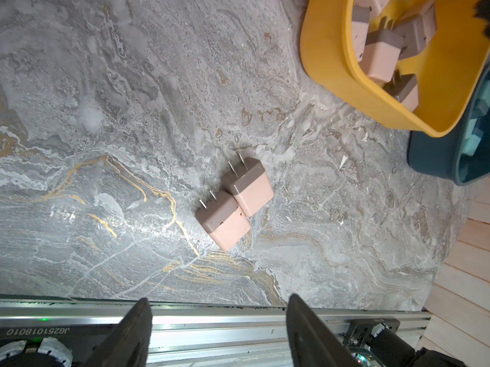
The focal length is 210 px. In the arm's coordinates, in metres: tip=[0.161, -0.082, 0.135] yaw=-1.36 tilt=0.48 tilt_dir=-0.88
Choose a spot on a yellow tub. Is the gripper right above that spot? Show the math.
Yellow tub: at (447, 66)
Where the gripper would land: (167, 212)
Offset right in the image ≈ 0.351 m
Offset up in the image ≈ 0.145 m
Image right, in the arm's axes = (cos(yaw), sin(yaw)) = (cos(-1.36), sin(-1.36)) = (0.209, -0.978)
Image up, in the arm's axes = (-sin(yaw), cos(yaw)) = (0.978, 0.209)
Move = offset right × image right + offset up × image up = 0.351 × (0.209, -0.978) + 0.145 × (0.978, 0.209) = (0.215, -0.313) m
Target = tip + move = (0.161, -0.082) + (0.215, -0.313) = (0.376, -0.395) m
Distance to move = √(0.215² + (-0.313)²) = 0.380 m
Lined up (within 0.02 m)? 0.380 ≥ 0.02, so no
